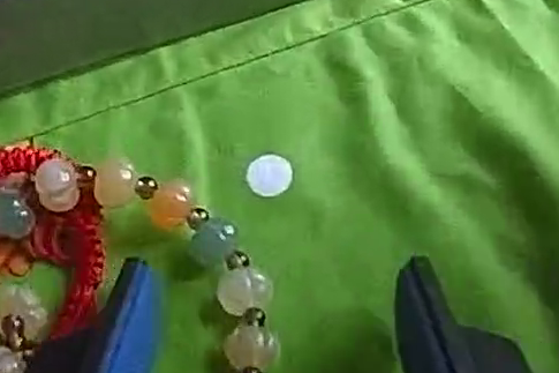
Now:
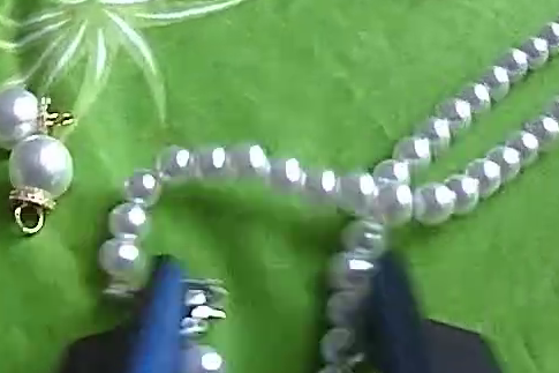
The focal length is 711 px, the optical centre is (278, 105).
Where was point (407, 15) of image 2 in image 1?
out of view
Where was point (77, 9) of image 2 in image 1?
out of view
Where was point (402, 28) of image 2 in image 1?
out of view
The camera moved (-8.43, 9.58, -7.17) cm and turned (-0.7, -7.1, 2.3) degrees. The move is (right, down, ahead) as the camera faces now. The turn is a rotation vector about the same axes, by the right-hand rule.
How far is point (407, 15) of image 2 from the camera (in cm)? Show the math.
Same point in image 1: out of view, so can't triangulate
Estimated depth: about 17.4 cm
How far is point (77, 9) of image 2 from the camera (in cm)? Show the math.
Same point in image 1: out of view, so can't triangulate
Estimated depth: about 17.5 cm
